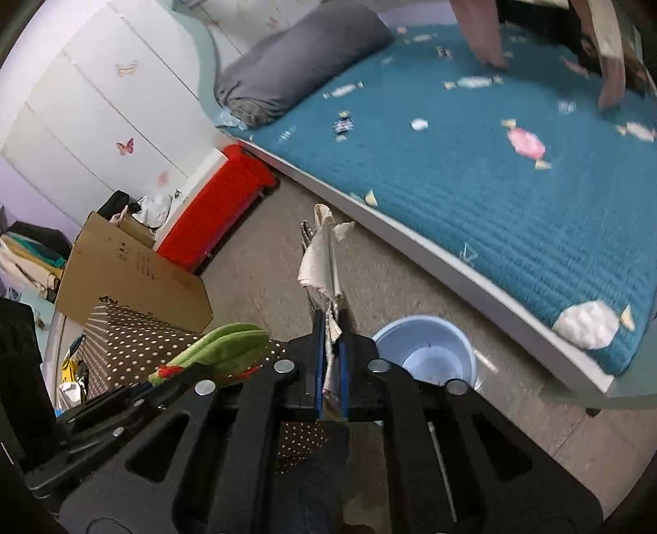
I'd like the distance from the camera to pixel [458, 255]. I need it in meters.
around 0.352 m
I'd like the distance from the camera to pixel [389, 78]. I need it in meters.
around 0.717 m
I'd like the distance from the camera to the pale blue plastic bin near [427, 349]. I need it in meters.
around 0.649 m
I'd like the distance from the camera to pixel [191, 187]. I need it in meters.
around 1.281 m
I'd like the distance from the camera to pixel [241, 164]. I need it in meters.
around 1.283 m
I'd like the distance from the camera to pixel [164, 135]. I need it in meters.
around 1.207 m
